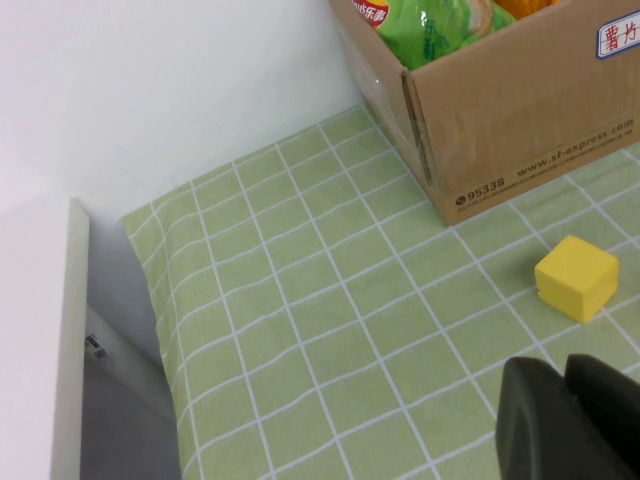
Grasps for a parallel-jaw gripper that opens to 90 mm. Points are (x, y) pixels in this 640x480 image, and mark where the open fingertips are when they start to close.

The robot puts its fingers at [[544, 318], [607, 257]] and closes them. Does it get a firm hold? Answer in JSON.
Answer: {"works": true}

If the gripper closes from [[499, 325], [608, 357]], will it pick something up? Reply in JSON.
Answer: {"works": false, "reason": "misses"}

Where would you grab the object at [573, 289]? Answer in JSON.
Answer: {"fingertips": [[525, 275], [630, 304]]}

